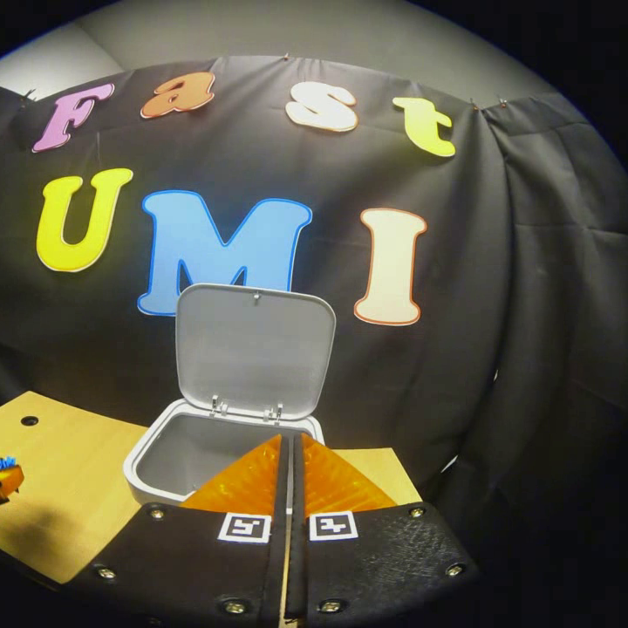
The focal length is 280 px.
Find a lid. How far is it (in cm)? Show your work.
Position in the image: (253, 332)
Opposite edges: (176, 341), (328, 361)
Apparent size = √((328 − 176)² + (361 − 341)²) = 153 px
True size ≈ 18.9 cm
Depth = focal length × true size / apparent size = 280 × 18.9 / 153 = 34.6 cm
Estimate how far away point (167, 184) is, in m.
0.480
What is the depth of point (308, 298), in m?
0.307
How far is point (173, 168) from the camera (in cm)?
47.3
